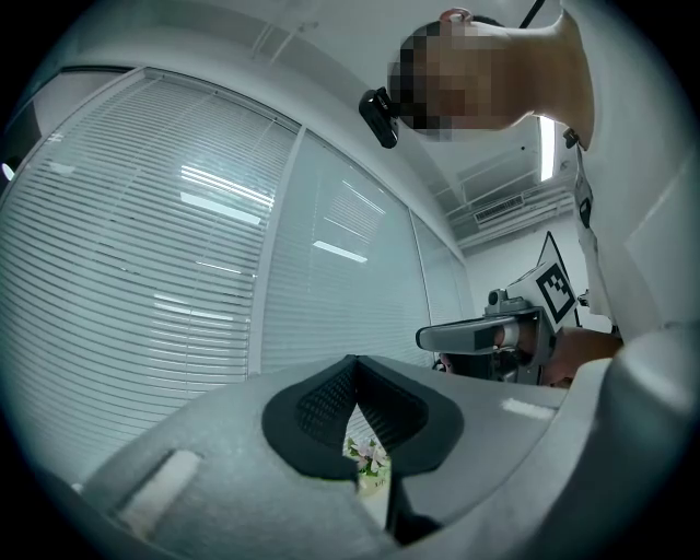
Where along the depth axis is the spot at column 467, row 272, counting from the camera? Give it in cm. Number only. Answer: 276.5
Let me know the depth of the spot at column 385, row 291. Give it in cm. Number only. Answer: 82.2
Tell me the distance from the camera to the spot at column 468, row 289. Give it in cm. Number only. Answer: 243.8
Can you estimate how far the spot at column 468, row 218 is from the spot at column 467, row 272? Give it in cm. Number only. Answer: 104.5
What is the Euclidean distance between the spot at column 244, row 275 and the spot at column 468, row 289? Give it in cm. Number only. Answer: 304.5
